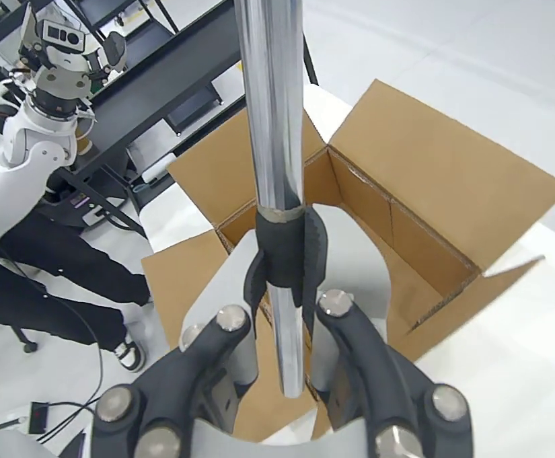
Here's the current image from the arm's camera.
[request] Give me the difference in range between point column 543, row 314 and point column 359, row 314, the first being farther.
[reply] Approximately 35.1 centimetres.
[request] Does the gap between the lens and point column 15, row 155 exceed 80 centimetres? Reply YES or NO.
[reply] NO
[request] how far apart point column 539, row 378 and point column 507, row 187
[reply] 27.0 centimetres or so.
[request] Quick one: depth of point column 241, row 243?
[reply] I'd say 12.2 centimetres.
